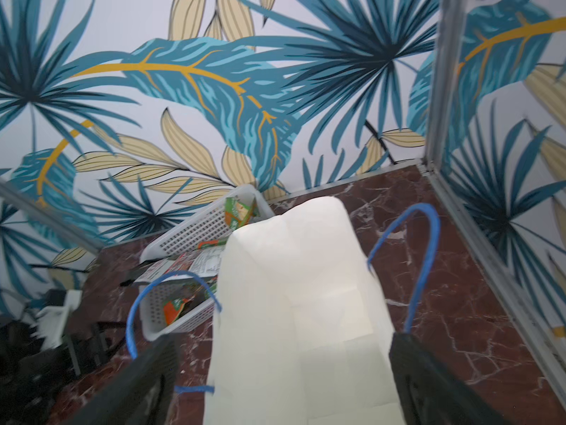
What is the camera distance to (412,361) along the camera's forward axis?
8.0cm

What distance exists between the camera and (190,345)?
553 mm

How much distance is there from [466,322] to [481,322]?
0.076 feet

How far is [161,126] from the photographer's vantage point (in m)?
0.606

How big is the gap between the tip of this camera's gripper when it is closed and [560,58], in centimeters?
45.5

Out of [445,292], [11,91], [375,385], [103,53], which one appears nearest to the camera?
[375,385]

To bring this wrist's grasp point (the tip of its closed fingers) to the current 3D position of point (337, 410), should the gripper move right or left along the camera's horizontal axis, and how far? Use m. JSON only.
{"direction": "right", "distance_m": 0.091}

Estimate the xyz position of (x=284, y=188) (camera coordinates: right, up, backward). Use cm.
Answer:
(0.4, 7.1, -76.2)

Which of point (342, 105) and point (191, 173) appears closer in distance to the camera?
point (342, 105)

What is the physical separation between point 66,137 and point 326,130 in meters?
0.676

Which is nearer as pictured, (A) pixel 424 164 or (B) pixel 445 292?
(B) pixel 445 292

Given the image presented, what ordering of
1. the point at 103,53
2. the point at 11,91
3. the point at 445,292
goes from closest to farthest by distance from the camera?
1. the point at 445,292
2. the point at 103,53
3. the point at 11,91

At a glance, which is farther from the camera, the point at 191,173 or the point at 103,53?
the point at 191,173

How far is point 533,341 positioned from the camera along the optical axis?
389 millimetres

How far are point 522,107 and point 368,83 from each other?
0.286 m

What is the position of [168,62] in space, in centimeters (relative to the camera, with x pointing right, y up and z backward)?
(-24.7, 30.1, -50.8)

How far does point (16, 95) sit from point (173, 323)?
603 mm

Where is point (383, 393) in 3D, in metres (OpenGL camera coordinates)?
(0.166, -0.279, -0.400)

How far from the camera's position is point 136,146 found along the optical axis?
64.1 centimetres

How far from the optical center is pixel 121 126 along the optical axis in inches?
23.67

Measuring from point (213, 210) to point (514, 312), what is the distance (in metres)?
0.674

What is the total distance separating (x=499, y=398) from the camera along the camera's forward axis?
358 millimetres

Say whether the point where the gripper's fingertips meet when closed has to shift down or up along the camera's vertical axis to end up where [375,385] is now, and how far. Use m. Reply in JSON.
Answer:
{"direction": "down", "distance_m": 0.223}

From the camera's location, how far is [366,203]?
64.0 cm

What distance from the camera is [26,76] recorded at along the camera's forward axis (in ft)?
1.688

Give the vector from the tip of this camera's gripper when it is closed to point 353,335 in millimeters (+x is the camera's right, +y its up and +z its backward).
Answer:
(134, -170, -365)

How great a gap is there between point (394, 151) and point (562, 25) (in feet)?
1.321
